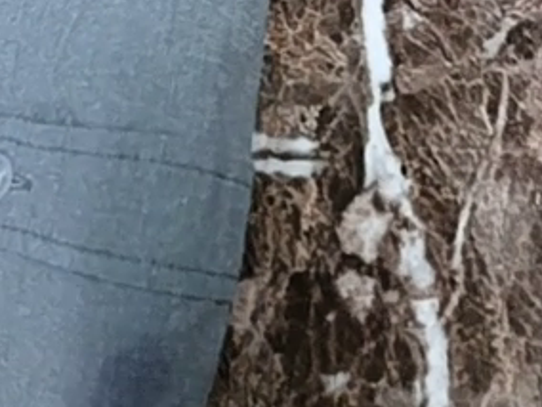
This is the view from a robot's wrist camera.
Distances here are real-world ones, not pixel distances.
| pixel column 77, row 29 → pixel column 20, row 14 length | 0.022 metres |
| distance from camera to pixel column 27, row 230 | 0.150 metres |
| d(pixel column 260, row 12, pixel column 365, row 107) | 0.032 metres |
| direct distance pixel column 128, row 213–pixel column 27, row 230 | 0.027 metres |
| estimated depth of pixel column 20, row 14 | 0.163 metres |
